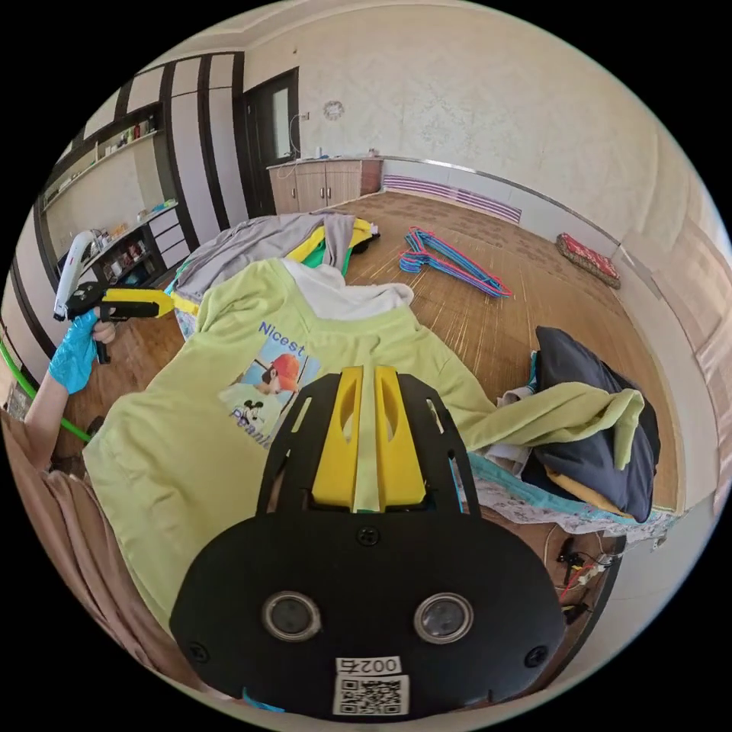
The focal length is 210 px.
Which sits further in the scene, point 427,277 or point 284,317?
point 427,277

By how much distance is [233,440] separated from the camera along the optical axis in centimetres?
30.2

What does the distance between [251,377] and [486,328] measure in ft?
1.851

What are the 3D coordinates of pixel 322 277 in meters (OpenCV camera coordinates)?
(-0.106, -0.217, 0.470)

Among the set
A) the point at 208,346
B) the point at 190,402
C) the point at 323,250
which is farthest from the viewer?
the point at 323,250

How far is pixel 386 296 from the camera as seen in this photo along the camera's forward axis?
18.62 inches

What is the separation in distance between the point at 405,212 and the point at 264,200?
269.6 centimetres

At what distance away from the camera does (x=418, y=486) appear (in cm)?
6.1

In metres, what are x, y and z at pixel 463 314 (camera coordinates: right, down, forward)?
(0.258, -0.146, 0.526)

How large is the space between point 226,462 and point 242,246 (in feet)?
2.429

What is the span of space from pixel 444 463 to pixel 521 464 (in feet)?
1.121

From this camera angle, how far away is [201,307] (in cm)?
39.9

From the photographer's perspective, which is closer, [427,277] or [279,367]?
[279,367]

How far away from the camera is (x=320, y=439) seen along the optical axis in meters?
0.075

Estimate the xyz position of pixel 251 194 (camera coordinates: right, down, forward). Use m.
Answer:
(-1.784, -2.669, 2.302)

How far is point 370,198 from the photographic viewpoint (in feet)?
4.875

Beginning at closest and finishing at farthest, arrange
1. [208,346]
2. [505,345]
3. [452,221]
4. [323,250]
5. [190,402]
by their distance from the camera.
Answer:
[190,402]
[208,346]
[505,345]
[323,250]
[452,221]

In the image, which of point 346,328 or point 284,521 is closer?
point 284,521

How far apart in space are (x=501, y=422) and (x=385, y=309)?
32.1 centimetres

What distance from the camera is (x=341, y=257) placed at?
596 mm

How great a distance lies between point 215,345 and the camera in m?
0.390

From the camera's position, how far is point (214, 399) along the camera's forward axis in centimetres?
33.2
